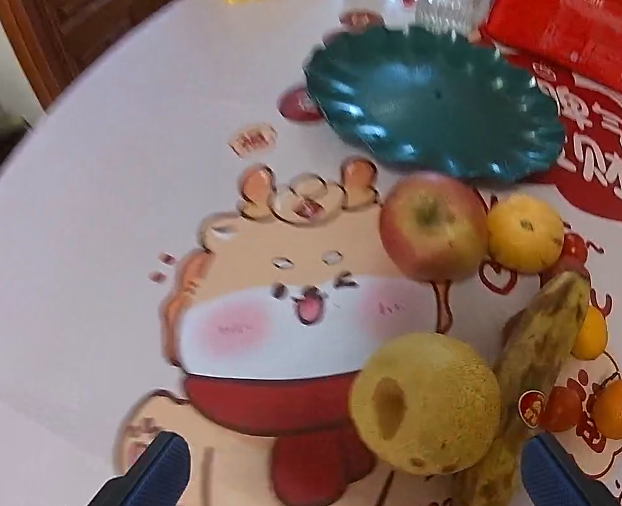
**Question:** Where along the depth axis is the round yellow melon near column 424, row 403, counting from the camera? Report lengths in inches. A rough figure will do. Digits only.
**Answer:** 6

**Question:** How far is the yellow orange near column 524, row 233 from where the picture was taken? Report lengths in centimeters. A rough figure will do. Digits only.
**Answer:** 21

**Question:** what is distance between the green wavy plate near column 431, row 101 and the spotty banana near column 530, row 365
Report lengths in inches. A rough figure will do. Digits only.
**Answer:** 10

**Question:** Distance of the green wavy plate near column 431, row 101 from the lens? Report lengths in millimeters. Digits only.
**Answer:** 333

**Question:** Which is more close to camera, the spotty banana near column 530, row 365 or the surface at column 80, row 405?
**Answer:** spotty banana near column 530, row 365

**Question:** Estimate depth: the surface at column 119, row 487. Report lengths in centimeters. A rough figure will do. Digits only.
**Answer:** 7

